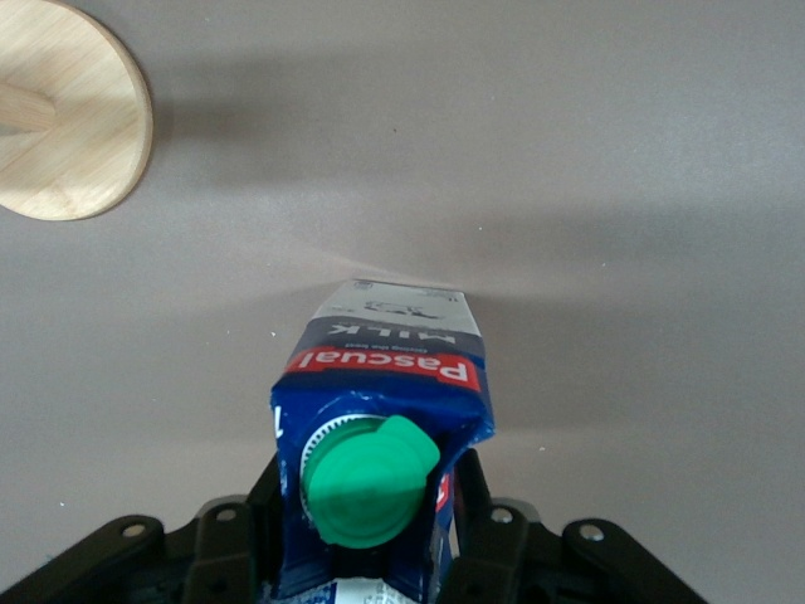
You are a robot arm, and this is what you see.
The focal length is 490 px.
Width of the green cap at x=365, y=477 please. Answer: 3.4 centimetres
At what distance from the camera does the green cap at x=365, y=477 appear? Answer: 11.9 centimetres
